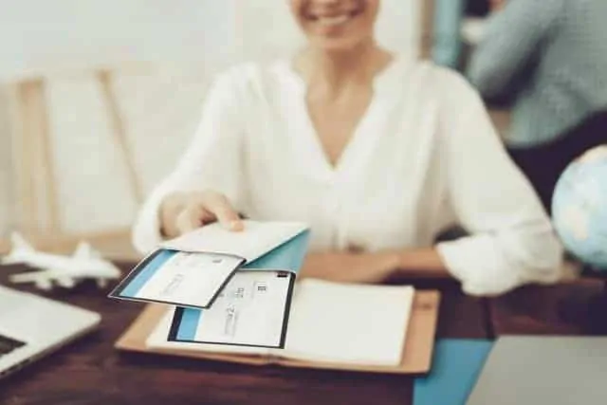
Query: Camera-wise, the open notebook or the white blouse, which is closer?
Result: The open notebook
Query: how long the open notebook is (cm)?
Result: 33 centimeters
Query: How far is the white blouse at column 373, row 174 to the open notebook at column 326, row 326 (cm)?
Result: 37 centimeters
